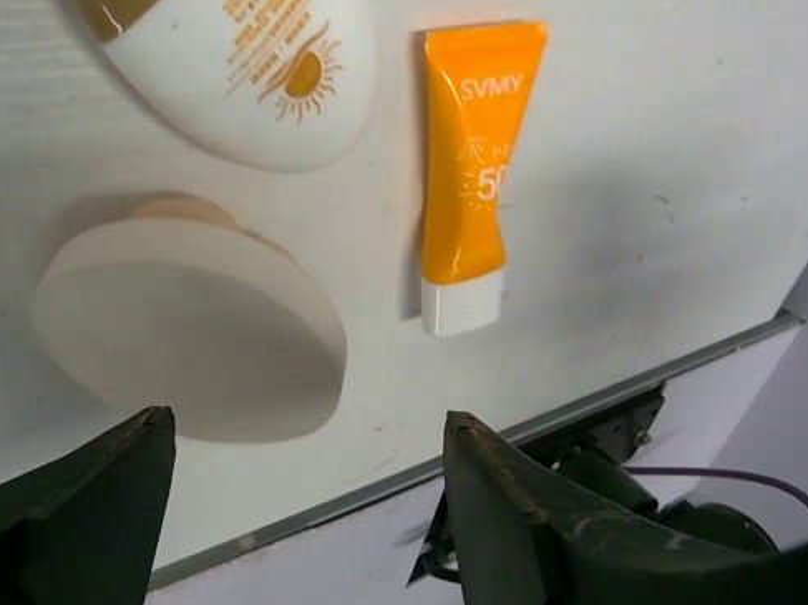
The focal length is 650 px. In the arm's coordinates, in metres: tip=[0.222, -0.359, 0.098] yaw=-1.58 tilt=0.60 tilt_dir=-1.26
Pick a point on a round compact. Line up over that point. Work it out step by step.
Round compact: pixel (166, 305)
Where the gripper would land: (241, 344)
Error right in the picture: about -0.014 m
Error up in the picture: about 0.011 m
Picture right, in the arm's axes = (cos(yaw), sin(yaw)) = (cos(-1.58), sin(-1.58)) = (-0.009, -1.000)
Picture up, in the arm's axes = (-sin(yaw), cos(yaw)) = (1.000, -0.009)
Move = error right * picture right + error up * picture up = -0.014 * (-0.009, -1.000) + 0.011 * (1.000, -0.009) = (0.011, 0.014) m
Goal = tip + move = (0.222, -0.359) + (0.011, 0.014) = (0.233, -0.345) m
Distance to move = sqrt(0.011^2 + 0.014^2) = 0.018 m
Lined up before the move (within 0.02 m)? 0.018 < 0.02, so yes
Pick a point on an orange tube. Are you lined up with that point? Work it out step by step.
Orange tube: pixel (480, 68)
Where the gripper would land: (241, 344)
Error right in the picture: about 0.104 m
Error up in the picture: about 0.045 m
Picture right, in the arm's axes = (cos(yaw), sin(yaw)) = (cos(-1.58), sin(-1.58)) = (-0.009, -1.000)
Picture up, in the arm's axes = (-sin(yaw), cos(yaw)) = (1.000, -0.009)
Move = error right * picture right + error up * picture up = 0.104 * (-0.009, -1.000) + 0.045 * (1.000, -0.009) = (0.044, -0.104) m
Goal = tip + move = (0.222, -0.359) + (0.044, -0.104) = (0.266, -0.463) m
Distance to move = sqrt(0.044^2 + (-0.104)^2) = 0.113 m
Lined up (within 0.02 m)? 0.113 >= 0.02, so no
